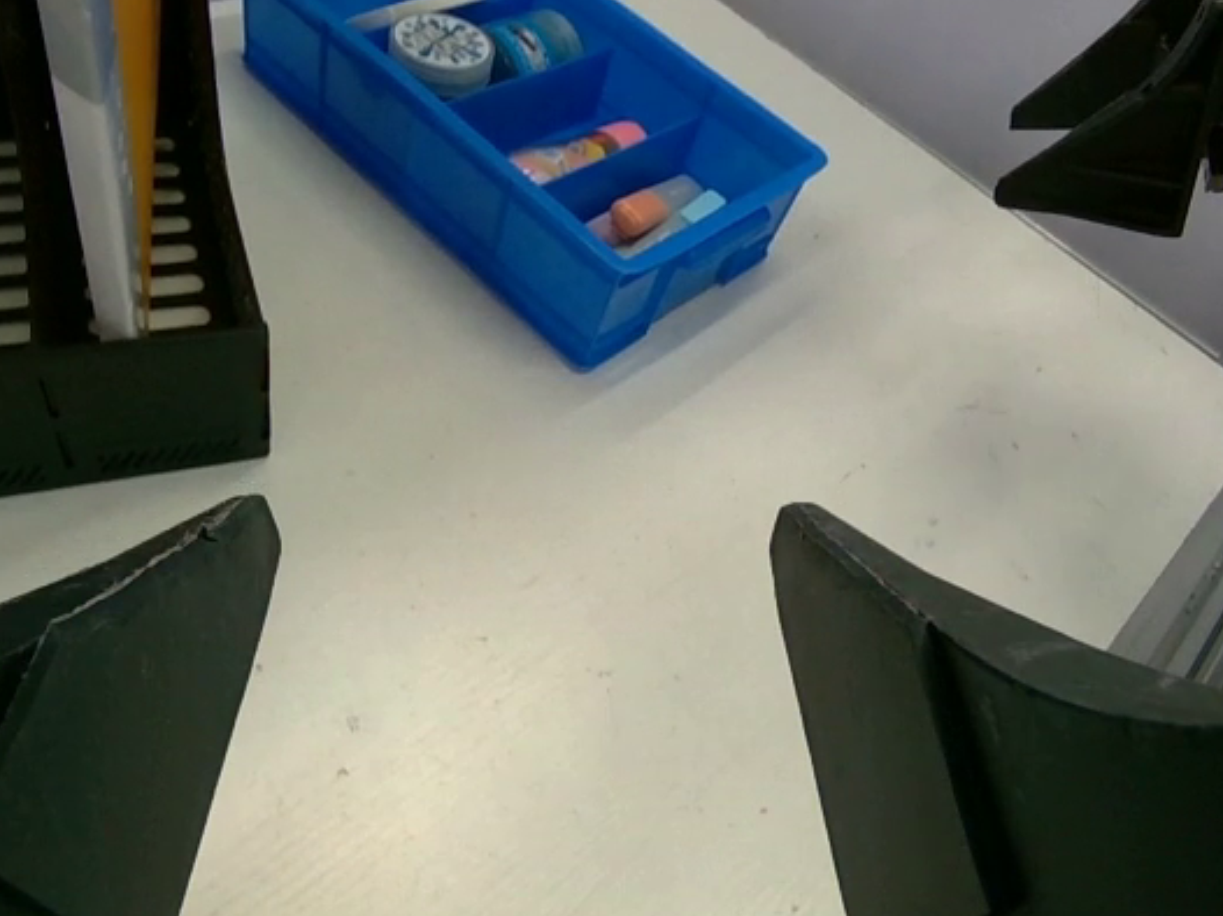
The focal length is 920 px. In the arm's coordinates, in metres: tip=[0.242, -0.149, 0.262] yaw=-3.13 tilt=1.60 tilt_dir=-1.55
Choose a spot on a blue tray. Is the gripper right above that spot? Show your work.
Blue tray: at (433, 152)
Spot straight below the gripper: (385, 900)
Gap right in the picture ≈ -0.025 m (measured in the arm's xy plane; from this camera angle, the point appears right of the landing spot)
Gap up in the picture ≈ 0.366 m
Picture right, in the arm's axes = (cos(yaw), sin(yaw)) = (cos(-3.13), sin(-3.13)) = (-1.000, -0.012)
Picture up, in the arm's axes = (-sin(yaw), cos(yaw)) = (0.012, -1.000)
Move = gap right · picture right + gap up · picture up = -0.025 · (-1.000, -0.012) + 0.366 · (0.012, -1.000) = (0.029, -0.366) m
Goal = tip + move = (0.242, -0.149) + (0.029, -0.366) = (0.271, -0.515) m
Length of the move = √(0.029² + (-0.366)²) = 0.367 m
Lined up (within 0.02 m)? 0.367 ≥ 0.02, so no
